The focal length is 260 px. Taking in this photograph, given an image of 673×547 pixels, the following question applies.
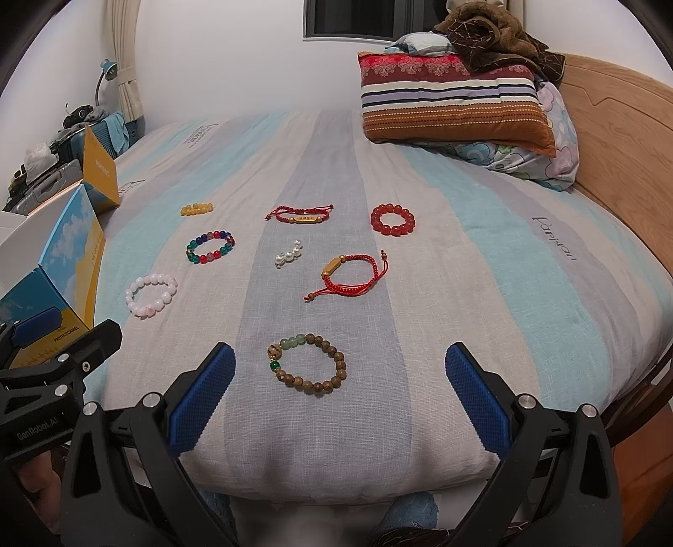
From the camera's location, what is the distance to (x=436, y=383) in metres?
0.19

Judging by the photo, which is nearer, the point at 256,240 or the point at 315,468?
the point at 315,468

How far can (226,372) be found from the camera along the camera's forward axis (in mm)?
97

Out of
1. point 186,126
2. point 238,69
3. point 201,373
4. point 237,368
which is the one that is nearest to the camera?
point 201,373

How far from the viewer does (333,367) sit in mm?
204

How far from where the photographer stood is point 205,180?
0.51 m

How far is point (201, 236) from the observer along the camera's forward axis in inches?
12.42

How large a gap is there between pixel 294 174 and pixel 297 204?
0.16m

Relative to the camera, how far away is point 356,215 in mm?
379

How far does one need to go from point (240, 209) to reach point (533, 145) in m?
0.81

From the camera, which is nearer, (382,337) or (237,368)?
(237,368)

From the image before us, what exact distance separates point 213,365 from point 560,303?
1.216 ft

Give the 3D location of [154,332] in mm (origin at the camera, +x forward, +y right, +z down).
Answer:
(208, -193, 59)

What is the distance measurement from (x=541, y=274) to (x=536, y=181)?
0.58 metres

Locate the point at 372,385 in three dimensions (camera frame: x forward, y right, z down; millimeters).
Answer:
(192, 23, 88)

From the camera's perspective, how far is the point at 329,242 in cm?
32.6

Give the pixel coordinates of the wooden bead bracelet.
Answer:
[306, 363]

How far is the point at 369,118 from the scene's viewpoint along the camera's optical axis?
0.77 metres
